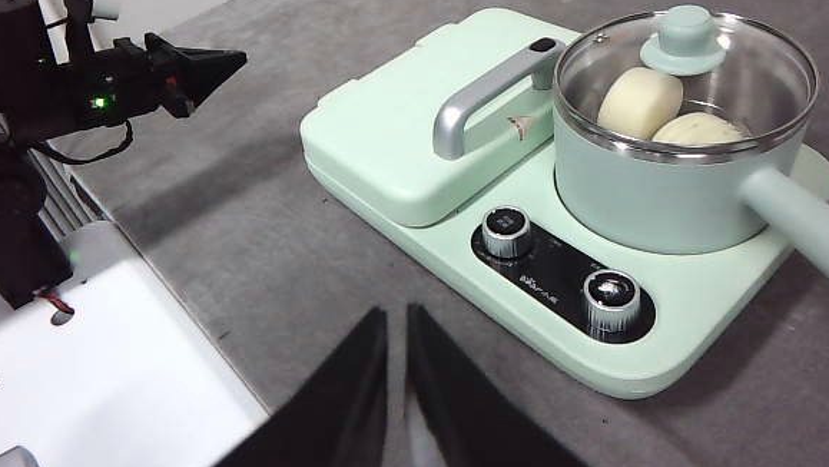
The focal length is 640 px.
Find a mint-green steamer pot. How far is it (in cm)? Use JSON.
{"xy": [657, 196], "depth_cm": 39.6}
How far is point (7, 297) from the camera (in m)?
0.561
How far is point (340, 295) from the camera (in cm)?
51.9
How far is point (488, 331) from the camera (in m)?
0.468
